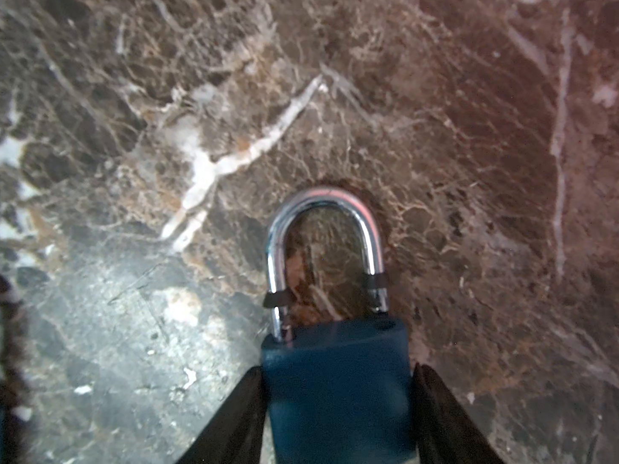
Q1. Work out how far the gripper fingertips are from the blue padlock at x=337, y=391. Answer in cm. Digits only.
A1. 1.3

